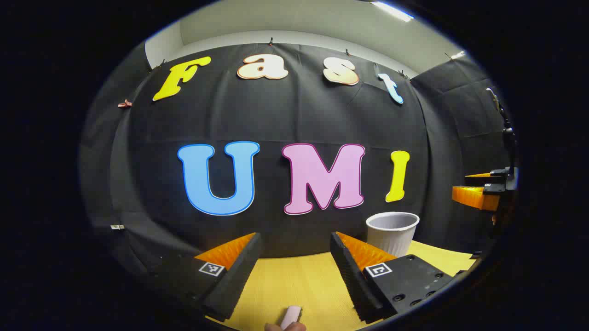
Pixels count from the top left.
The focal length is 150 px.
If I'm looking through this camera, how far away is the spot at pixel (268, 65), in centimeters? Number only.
47.2

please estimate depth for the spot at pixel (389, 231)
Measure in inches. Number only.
14.5

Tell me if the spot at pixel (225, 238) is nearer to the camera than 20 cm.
no

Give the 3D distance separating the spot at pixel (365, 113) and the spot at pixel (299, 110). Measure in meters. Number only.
0.317

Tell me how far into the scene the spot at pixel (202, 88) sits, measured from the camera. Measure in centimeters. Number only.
43.3

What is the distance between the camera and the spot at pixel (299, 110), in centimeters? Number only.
50.9

